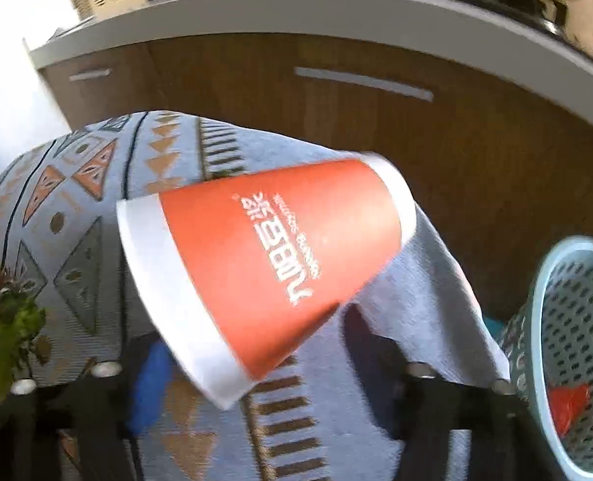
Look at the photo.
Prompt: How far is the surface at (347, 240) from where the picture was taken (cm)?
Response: 11.5 cm.

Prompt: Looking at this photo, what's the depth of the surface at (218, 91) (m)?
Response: 0.358 m.

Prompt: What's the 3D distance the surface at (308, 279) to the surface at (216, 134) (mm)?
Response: 168 mm.

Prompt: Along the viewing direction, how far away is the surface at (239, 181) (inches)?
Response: 4.3 in.

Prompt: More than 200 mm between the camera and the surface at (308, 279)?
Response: No.

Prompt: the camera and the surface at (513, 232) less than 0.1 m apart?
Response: No.

